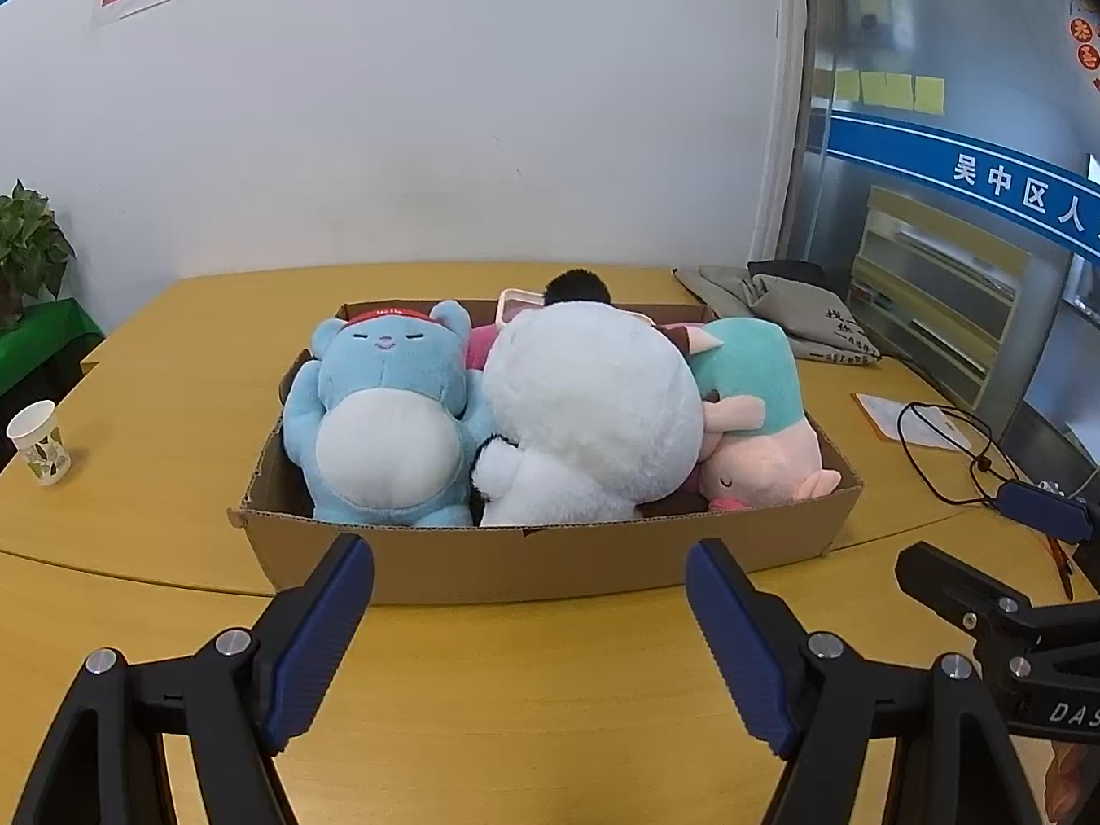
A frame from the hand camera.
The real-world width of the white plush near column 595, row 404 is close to 13.8cm.
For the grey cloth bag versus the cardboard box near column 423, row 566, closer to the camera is the cardboard box.
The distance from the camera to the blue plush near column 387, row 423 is 32.6cm.
